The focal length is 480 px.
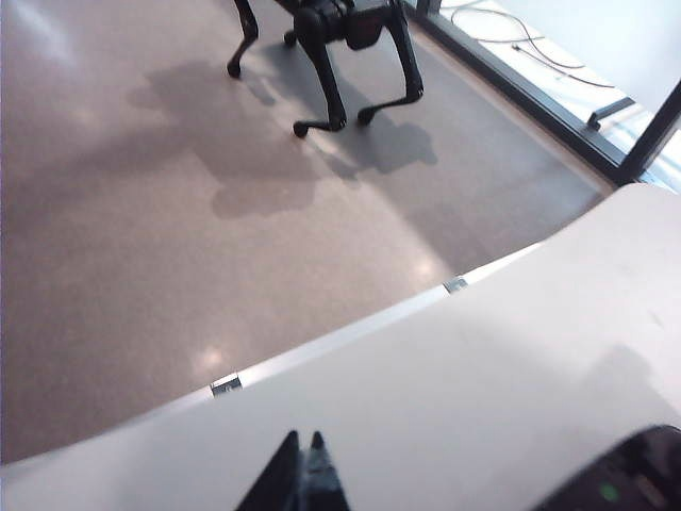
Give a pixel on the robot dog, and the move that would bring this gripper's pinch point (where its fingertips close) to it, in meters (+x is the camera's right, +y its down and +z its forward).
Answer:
[341,32], offset (-0.013, -0.615, 1.154)

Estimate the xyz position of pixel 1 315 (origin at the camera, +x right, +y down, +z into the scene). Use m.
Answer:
(-0.783, 0.133, 1.089)

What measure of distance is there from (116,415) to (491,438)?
87.7 centimetres

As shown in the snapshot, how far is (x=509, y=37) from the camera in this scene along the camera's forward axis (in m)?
1.988

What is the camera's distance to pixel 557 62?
1879 millimetres

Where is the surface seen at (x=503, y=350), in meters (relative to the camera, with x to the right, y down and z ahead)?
(0.126, 0.077, 0.394)

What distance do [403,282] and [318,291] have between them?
225mm

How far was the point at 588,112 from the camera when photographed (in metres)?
1.716

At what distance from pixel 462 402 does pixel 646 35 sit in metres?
1.423

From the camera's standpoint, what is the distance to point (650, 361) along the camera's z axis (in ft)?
1.327

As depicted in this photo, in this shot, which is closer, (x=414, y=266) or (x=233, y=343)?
(x=233, y=343)

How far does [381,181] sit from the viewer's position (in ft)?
4.874

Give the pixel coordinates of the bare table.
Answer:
(479, 395)

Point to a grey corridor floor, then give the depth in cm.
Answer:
(139, 213), 130.9 cm

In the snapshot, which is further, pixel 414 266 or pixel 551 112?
pixel 551 112

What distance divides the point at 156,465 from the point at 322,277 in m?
0.938

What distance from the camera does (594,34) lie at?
1478mm

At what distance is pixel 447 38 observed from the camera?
1987 millimetres

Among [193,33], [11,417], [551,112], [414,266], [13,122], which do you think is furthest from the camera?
[193,33]

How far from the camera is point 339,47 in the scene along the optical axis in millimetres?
1935
